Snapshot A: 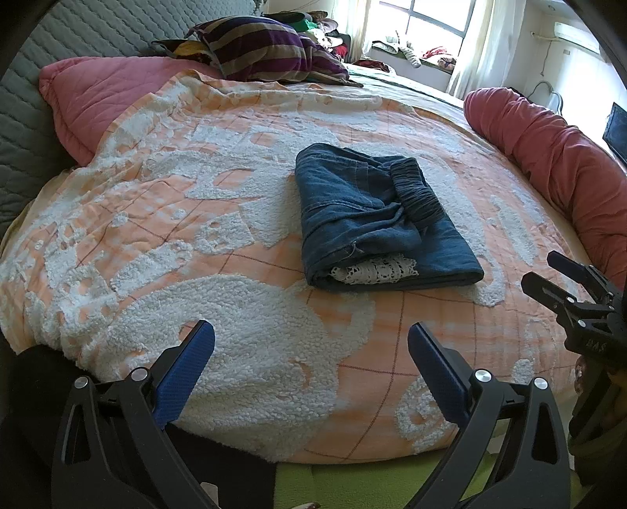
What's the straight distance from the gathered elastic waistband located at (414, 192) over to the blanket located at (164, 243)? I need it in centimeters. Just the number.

25.0

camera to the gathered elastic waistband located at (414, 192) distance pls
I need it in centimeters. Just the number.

21.0

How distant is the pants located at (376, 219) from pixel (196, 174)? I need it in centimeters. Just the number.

24.7

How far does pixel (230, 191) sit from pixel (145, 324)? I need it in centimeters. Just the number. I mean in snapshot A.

18.2

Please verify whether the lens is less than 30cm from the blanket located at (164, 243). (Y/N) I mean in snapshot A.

Y

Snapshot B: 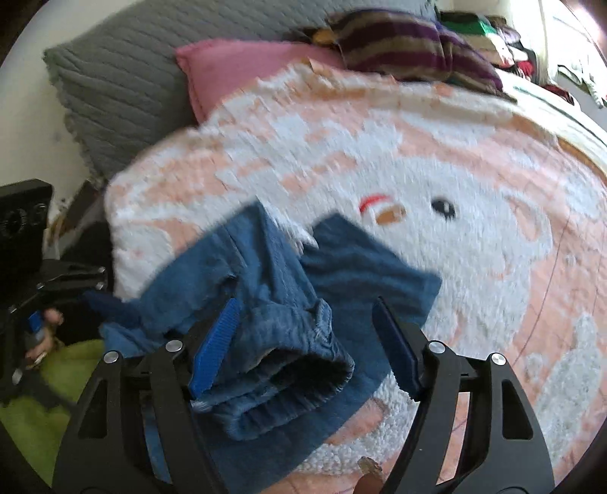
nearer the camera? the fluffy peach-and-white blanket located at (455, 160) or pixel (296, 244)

pixel (296, 244)

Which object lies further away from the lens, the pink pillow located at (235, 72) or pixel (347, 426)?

pink pillow located at (235, 72)

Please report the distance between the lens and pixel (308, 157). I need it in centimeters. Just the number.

32.5

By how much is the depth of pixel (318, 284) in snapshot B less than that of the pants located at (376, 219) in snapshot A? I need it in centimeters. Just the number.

2.7

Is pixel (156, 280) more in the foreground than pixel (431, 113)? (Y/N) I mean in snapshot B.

Y

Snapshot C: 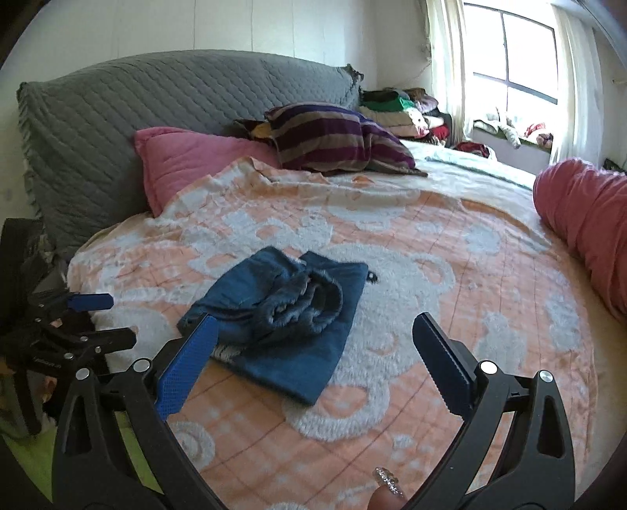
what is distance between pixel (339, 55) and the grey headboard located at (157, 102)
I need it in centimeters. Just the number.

177.7

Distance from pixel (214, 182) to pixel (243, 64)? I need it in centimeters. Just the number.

67.3

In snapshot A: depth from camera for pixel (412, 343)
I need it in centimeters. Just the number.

10.7

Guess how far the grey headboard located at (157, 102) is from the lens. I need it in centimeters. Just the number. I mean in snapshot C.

58.3

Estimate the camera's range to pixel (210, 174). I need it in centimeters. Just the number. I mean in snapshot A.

29.3

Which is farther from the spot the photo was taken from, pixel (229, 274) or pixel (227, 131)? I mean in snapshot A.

pixel (227, 131)

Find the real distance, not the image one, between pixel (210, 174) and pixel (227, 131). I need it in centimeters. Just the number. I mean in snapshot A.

14.9

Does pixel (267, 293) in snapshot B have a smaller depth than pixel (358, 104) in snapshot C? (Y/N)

Y

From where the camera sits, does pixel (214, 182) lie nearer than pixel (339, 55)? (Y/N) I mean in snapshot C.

Y

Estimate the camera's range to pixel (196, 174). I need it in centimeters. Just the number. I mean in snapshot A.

29.1

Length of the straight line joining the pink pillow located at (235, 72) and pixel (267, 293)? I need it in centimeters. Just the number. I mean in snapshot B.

61.6

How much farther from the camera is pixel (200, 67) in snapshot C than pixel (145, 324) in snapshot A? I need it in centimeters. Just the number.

51.5

